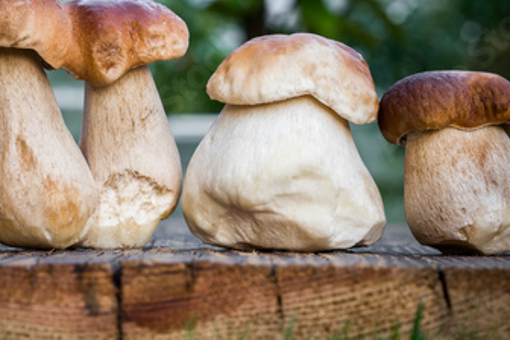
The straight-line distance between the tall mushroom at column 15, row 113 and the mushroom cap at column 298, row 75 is 14cm.
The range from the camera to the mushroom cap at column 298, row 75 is 50cm.
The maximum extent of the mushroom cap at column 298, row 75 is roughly 8cm.
